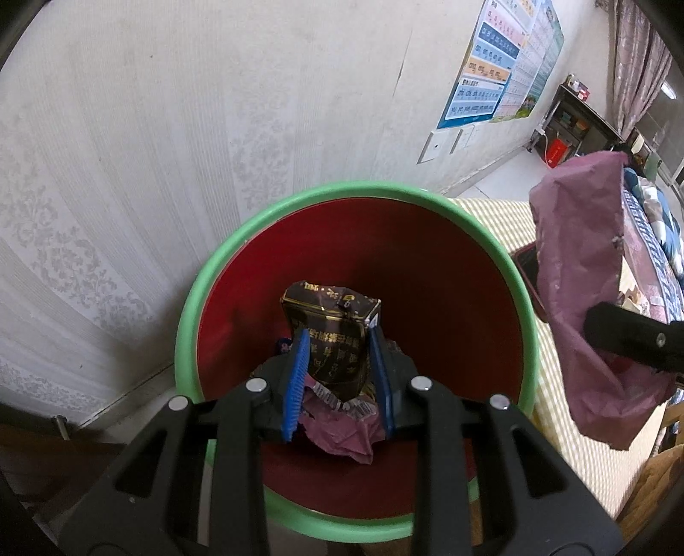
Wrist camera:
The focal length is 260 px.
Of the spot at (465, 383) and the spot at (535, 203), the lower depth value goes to the spot at (535, 203).
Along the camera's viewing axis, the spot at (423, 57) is 30 centimeters out.
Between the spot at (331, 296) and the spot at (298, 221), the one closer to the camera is the spot at (331, 296).
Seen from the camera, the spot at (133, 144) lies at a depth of 15 centimeters.
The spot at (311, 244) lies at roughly 22 centimeters from the camera.
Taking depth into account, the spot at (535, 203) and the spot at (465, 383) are 18 centimeters apart.
